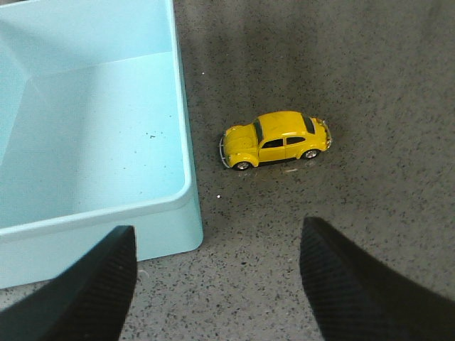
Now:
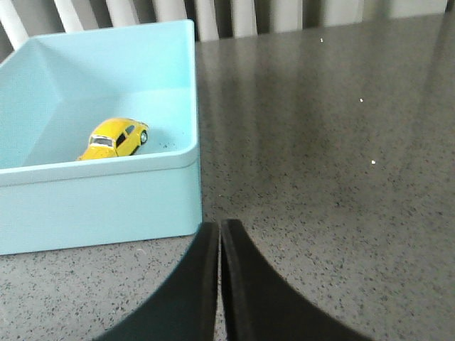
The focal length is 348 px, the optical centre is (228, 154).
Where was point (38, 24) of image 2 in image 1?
out of view
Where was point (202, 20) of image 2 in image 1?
out of view
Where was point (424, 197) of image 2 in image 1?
[435, 186]
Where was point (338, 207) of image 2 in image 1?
[345, 204]
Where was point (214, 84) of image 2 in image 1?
[199, 44]
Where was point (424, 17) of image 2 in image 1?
out of view
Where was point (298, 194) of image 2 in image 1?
[302, 189]
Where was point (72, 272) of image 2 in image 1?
hidden
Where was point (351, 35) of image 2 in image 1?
out of view
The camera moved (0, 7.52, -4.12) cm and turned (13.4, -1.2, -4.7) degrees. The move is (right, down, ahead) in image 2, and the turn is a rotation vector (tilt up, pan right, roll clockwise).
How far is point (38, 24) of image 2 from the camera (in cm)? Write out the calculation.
Same point in image 1: out of view, so can't triangulate
Depth by eye ≈ 69.1 cm
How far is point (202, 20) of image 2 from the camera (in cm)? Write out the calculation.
Same point in image 1: out of view, so can't triangulate
Depth by eye ≈ 70.2 cm
